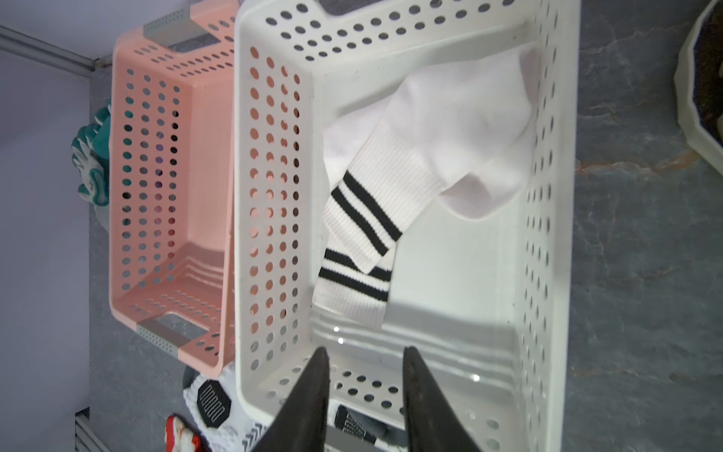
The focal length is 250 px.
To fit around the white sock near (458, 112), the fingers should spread 7.7 centimeters.
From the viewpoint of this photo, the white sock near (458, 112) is 16.7 centimeters away.
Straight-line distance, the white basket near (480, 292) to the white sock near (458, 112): 12.4 centimeters.
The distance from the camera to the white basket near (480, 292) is 19.4 centimeters.
